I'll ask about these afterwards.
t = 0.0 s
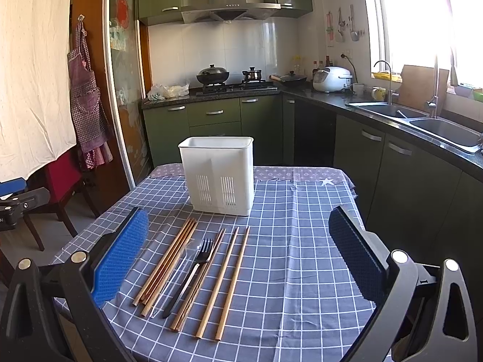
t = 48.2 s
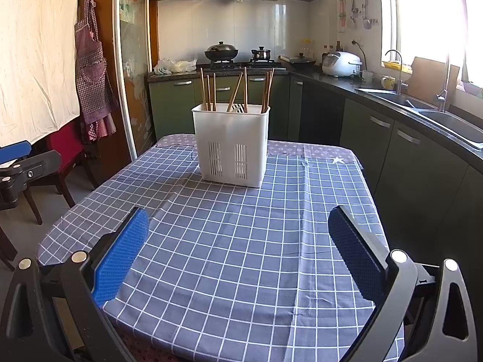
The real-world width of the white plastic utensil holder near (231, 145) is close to 0.140 m.
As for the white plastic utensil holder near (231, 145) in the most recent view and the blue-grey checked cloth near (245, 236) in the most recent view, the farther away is the white plastic utensil holder.
